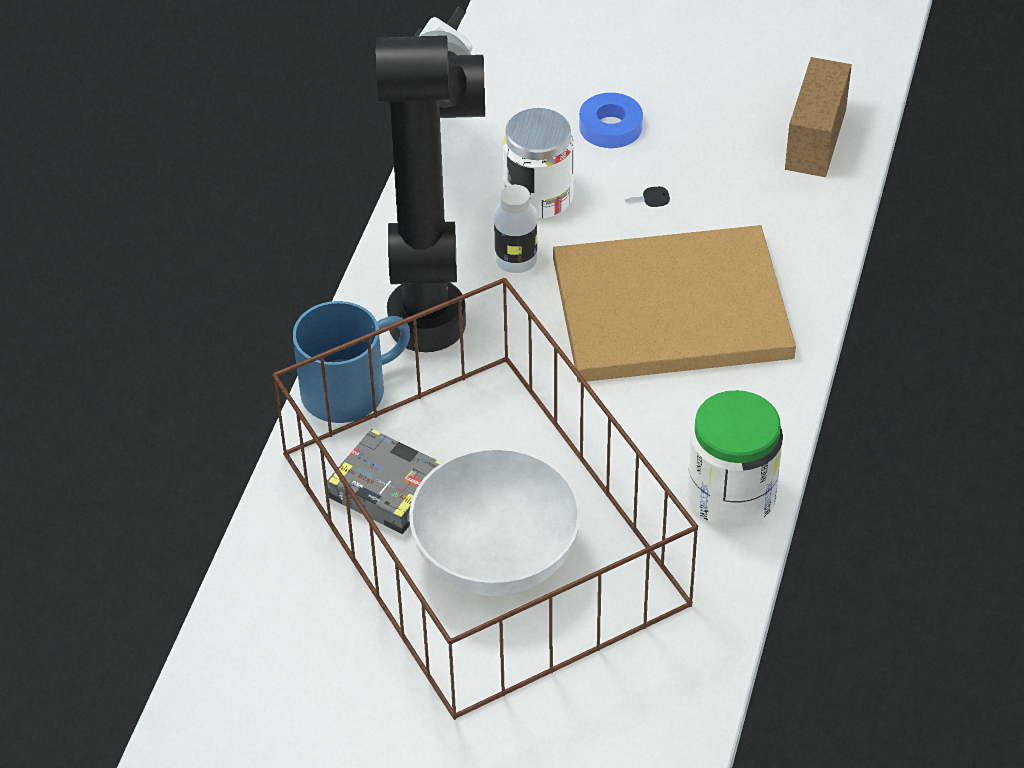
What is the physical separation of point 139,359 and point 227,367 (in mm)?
123

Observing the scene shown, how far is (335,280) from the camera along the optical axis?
10.768ft

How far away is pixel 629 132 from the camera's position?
2554mm

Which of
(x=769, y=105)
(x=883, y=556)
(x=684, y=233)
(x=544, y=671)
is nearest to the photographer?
(x=544, y=671)

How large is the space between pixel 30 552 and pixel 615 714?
3.749ft

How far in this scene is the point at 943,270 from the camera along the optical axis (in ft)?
10.750

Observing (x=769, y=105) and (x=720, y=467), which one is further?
(x=769, y=105)

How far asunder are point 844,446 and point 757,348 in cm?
76.5

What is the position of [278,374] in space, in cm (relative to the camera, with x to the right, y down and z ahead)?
(-22.0, -0.9, 219.3)

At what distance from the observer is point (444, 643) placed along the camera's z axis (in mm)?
2133

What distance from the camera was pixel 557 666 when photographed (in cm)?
210.8

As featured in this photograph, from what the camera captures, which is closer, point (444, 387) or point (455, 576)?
point (455, 576)

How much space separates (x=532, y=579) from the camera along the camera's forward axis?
2.110 meters

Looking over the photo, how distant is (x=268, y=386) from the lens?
10.347ft

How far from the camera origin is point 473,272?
244.2 centimetres

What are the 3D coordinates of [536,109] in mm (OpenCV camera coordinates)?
(26, -289, 2458)

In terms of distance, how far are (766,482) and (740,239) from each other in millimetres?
360
